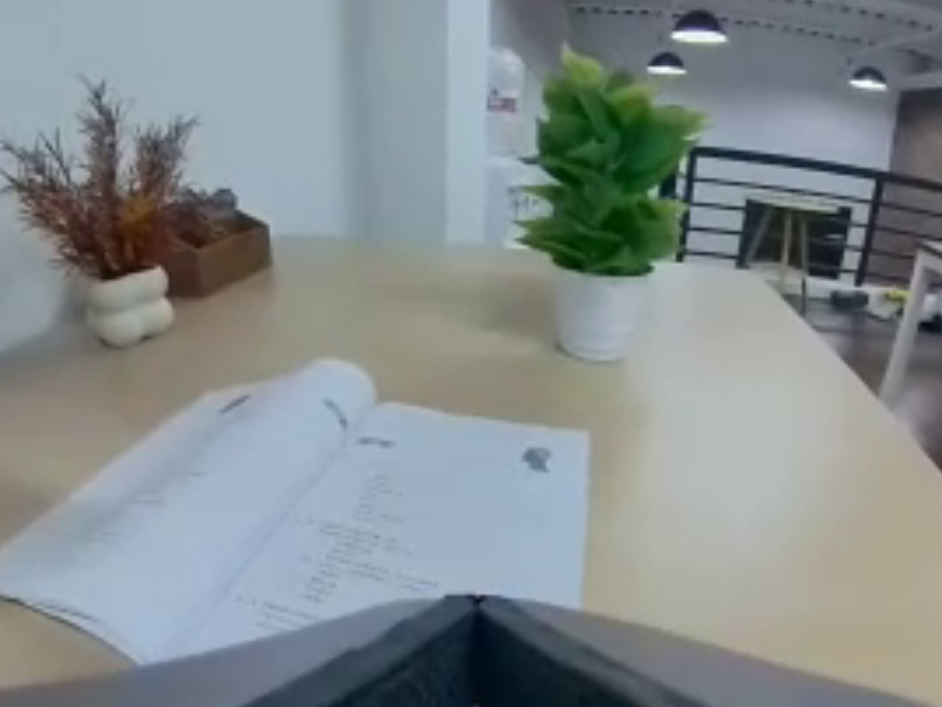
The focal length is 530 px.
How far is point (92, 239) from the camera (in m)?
0.486
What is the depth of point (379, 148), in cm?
148.7
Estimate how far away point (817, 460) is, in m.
0.375
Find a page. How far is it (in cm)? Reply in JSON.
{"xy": [155, 540], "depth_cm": 23.9}
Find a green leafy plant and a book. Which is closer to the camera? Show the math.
Green leafy plant: pixel (614, 141), depth ≈ 42.9 cm
Book: pixel (288, 502), depth ≈ 30.1 cm
Comparison: 30.1 < 42.9
Closer: book
